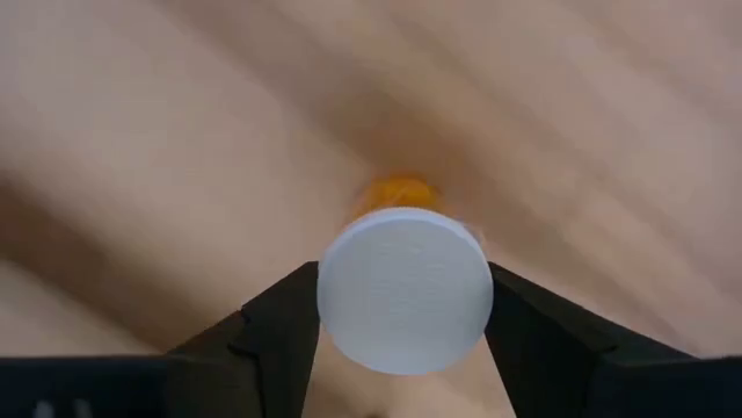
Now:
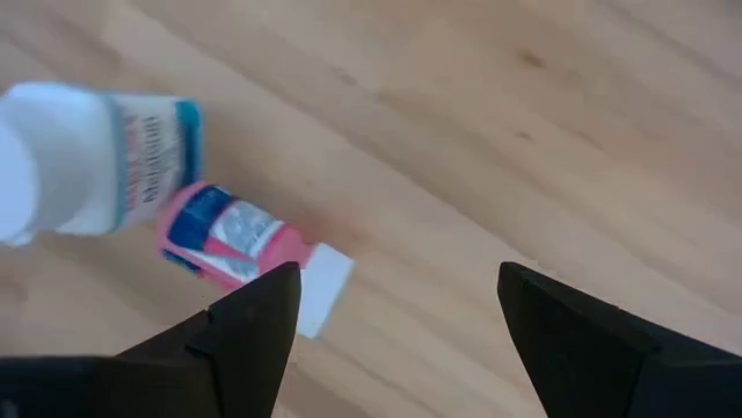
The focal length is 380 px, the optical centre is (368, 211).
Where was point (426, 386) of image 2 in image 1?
[472, 40]
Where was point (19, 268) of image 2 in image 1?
out of view
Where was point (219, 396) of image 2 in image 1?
on the gripper
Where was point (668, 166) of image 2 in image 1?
out of view
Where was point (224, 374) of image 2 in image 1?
on the gripper
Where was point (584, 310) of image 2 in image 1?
on the gripper
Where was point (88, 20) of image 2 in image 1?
out of view
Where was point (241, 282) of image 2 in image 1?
on the gripper
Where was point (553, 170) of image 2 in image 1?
out of view
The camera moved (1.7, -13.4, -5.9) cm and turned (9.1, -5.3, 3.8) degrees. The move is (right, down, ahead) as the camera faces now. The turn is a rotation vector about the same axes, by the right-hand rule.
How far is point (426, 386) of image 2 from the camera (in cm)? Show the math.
Same point in image 1: (472, 40)
Lens distortion: small
Without the rotation = (472, 40) rotated by (-9.1, 5.3, -3.8) degrees = (494, 97)
Parallax in y = 97 - 386 = -289 px
Pixels from centre = 97 - 211 = -114 px
Depth = (focal length * move down - pixels from centre * move ahead) / parallax = (380 * (-13.4) - (-114) * (-5.9)) / (-289) = (-5092 - 672.6) / (-289) = -5764.6 / (-289) = 19.9 cm
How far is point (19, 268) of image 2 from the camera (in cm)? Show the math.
Same point in image 1: out of view, so can't triangulate
Depth: about 22.8 cm
